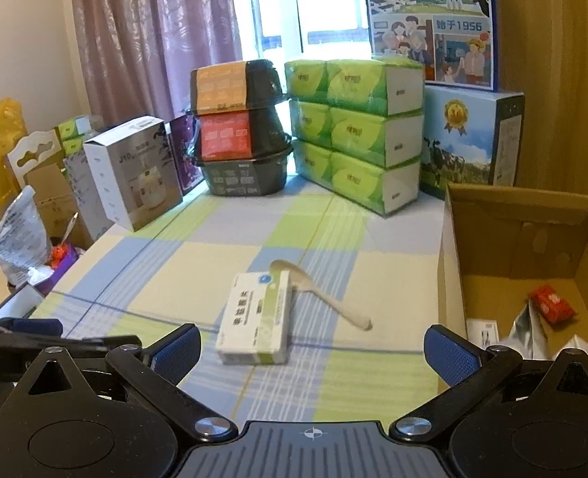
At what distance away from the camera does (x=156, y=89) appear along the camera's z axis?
1.48m

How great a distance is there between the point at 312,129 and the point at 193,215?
0.915 ft

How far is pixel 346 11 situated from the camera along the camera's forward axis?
1.43 metres

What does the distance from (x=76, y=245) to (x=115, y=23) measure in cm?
118.3

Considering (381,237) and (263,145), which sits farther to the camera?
(263,145)

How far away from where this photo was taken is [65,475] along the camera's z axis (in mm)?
36

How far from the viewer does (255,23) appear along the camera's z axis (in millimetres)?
1493

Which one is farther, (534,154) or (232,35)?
(232,35)

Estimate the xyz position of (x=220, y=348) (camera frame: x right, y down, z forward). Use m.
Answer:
(-0.078, 0.114, 0.342)

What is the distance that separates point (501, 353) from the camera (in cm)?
7.8

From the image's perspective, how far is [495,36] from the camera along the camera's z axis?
15.63 inches

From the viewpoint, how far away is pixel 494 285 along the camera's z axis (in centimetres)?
38.1

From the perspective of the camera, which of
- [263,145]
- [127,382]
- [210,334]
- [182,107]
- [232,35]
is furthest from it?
[182,107]

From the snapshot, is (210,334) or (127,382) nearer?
(127,382)

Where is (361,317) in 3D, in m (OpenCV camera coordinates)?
(0.077, 0.089, 0.380)

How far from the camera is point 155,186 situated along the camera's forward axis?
2.062ft

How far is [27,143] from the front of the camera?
1.16 m

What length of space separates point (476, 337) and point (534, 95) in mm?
536

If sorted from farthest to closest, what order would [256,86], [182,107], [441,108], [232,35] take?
[182,107] → [232,35] → [256,86] → [441,108]

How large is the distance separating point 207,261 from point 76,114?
6.163ft

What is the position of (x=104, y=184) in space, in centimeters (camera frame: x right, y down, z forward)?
(-37.5, -10.7, 60.2)

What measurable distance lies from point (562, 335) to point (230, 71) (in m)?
0.64

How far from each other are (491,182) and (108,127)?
6.316 ft
